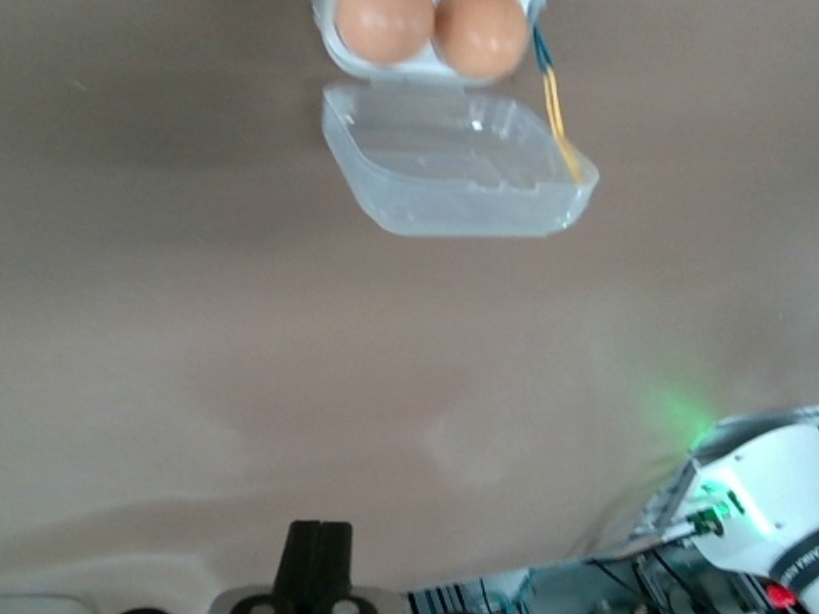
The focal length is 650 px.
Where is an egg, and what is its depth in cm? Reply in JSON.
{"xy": [382, 15], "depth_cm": 28.0}
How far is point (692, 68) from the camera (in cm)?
39.2
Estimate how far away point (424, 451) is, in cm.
58.9
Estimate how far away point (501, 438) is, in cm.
60.7
